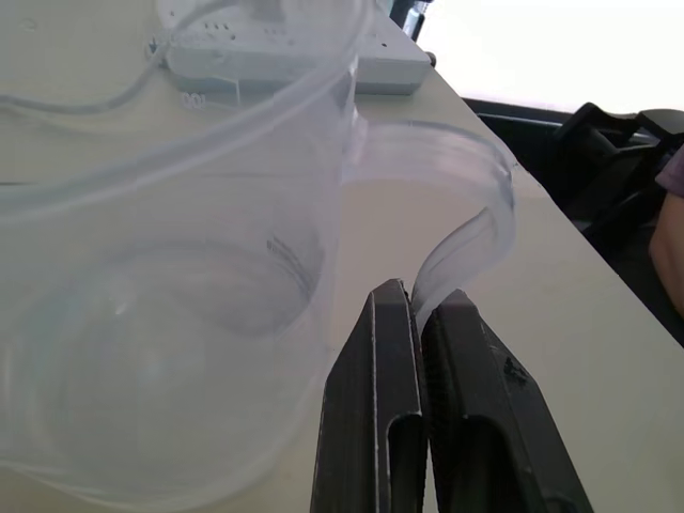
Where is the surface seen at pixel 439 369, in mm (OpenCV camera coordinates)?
(16, 18, 65)

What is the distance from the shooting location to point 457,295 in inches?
3.07

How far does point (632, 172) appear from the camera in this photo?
2.725 ft

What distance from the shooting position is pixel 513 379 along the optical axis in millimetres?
64

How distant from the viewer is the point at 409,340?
0.07 meters

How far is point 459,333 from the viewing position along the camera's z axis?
0.07 m

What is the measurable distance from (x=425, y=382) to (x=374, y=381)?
0.040ft

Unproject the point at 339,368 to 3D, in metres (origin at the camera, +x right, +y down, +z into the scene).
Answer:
(0.000, 0.018, 0.069)

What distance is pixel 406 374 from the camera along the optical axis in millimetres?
63

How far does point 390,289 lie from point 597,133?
0.96 m

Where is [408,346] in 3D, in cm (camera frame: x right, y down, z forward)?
(1.2, 1.4, 6.7)

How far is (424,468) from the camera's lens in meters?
0.06

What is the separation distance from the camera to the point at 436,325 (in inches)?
2.79

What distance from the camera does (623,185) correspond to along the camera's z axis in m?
0.84
